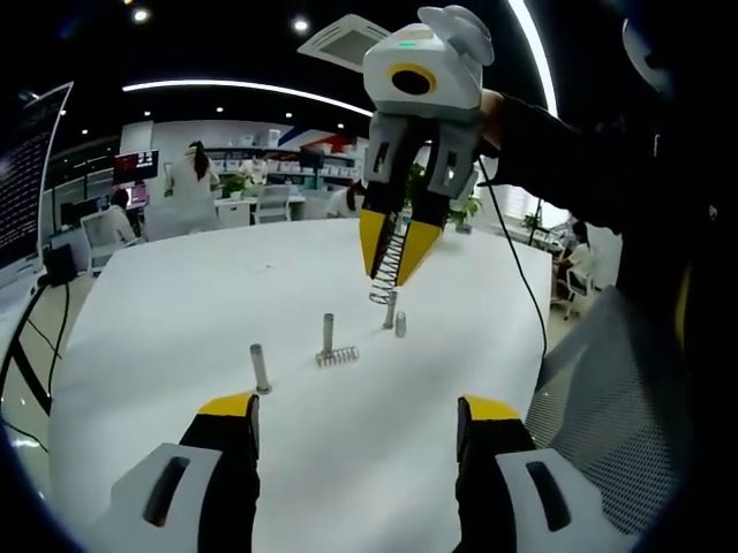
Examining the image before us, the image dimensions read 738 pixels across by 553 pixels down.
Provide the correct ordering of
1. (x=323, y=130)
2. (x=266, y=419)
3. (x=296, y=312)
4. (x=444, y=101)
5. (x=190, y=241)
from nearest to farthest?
(x=444, y=101) → (x=266, y=419) → (x=296, y=312) → (x=190, y=241) → (x=323, y=130)

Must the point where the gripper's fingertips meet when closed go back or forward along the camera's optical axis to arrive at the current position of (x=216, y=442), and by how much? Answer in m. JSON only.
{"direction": "back", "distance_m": 0.058}

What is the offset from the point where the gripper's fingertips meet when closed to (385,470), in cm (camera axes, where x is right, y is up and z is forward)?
(1.4, -9.4, 4.4)

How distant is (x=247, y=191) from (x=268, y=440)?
3565 mm

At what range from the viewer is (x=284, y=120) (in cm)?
456.9

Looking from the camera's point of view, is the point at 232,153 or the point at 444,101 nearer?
the point at 444,101

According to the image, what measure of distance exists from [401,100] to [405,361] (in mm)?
282

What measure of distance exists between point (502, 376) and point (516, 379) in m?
0.022

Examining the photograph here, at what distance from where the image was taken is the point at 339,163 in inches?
224.92

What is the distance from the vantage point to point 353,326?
1.201 ft

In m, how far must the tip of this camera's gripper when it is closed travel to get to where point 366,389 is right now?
0.144

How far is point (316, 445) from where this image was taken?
0.580 feet

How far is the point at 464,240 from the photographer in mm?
1266

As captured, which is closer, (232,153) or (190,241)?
(190,241)

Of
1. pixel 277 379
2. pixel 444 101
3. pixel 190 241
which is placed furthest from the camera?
pixel 190 241

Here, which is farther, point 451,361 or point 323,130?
point 323,130

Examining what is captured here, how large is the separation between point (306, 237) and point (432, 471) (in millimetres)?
855

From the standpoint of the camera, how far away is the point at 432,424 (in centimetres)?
20.8

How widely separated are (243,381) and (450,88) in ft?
1.031

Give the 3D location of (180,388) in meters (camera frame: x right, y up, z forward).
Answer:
(-0.202, -0.113, 0.194)

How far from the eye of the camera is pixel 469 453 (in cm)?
6.7

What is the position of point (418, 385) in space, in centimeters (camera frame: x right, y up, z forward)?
(6.1, -11.5, 26.0)

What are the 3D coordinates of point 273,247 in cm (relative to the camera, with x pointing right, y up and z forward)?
(-29.1, 12.4, 73.9)

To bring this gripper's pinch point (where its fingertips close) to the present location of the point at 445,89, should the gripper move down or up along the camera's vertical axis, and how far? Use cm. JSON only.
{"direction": "up", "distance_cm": 17.3}

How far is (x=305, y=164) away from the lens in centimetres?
382.8

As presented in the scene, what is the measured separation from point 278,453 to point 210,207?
143.0 cm

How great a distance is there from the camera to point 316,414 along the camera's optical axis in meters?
0.210
